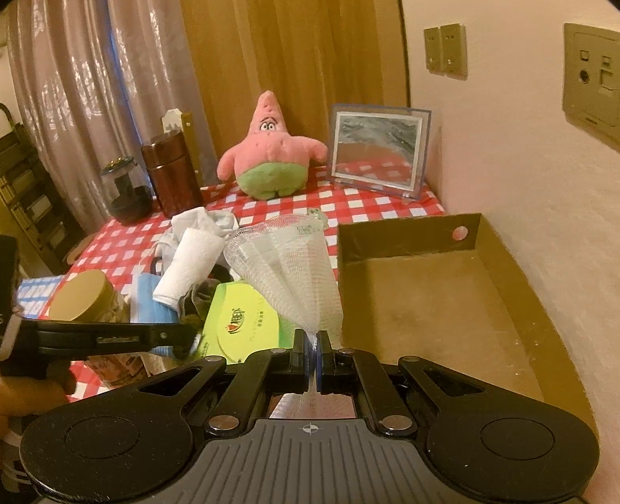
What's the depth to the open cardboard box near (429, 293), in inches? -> Approximately 13.9 in.
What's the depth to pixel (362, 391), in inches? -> Approximately 3.0 in.
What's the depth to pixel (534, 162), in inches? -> Approximately 9.1 in.
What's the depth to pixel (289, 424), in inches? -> Approximately 2.3 in.
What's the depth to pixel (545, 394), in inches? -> Approximately 8.0 in.
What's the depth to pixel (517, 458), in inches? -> Approximately 1.5 in.
